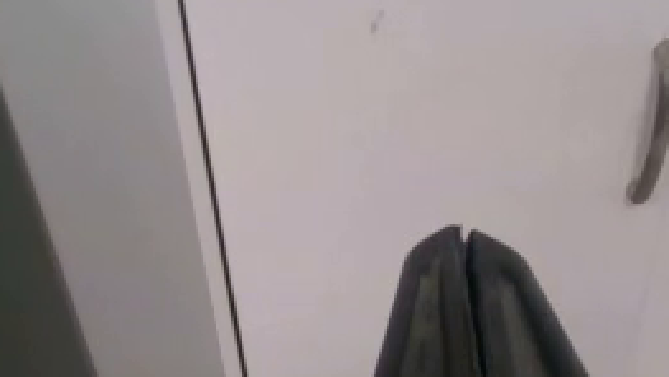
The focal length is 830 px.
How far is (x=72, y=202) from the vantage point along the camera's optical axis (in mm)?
772

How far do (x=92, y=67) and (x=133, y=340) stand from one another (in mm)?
300

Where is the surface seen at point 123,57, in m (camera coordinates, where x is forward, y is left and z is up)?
(0.704, 0.169, 0.103)

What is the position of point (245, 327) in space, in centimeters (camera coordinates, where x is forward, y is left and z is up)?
(51.1, 5.4, -8.6)

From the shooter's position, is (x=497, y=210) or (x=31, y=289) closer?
(x=497, y=210)

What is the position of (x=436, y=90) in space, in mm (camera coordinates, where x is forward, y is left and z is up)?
(435, -53, 49)

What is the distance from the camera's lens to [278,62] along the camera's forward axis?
420 millimetres

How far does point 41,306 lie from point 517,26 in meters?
0.512

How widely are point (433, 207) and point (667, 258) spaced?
164mm

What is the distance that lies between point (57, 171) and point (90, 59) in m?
0.112

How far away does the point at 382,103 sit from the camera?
436 millimetres

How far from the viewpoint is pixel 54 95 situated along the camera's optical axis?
28.20 inches

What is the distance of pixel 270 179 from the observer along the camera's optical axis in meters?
0.454

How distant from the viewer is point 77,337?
0.840 meters

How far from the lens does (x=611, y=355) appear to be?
0.550 m

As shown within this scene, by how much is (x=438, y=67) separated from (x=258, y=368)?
0.228 meters

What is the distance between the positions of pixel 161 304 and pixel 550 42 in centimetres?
54.0

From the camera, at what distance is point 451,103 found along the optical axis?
1.442 feet

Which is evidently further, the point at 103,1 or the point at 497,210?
the point at 103,1

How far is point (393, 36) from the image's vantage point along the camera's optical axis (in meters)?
0.419
